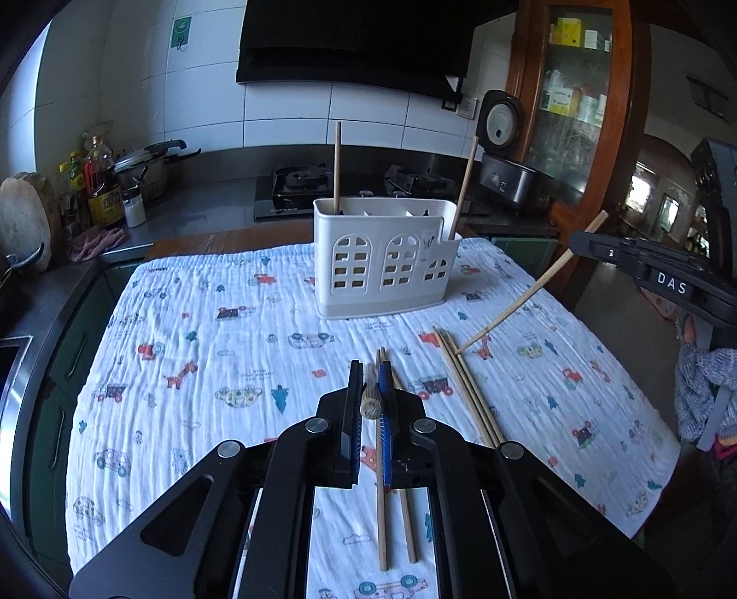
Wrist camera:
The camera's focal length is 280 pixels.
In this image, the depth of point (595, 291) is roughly 120.3 centimetres.
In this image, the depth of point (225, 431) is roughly 22.5 centimetres.
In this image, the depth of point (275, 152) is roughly 94.5 centimetres.
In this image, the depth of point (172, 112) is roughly 69.3 centimetres.
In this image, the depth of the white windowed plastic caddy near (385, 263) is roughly 34.4 centimetres.
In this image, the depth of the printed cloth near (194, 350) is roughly 29.7 centimetres.
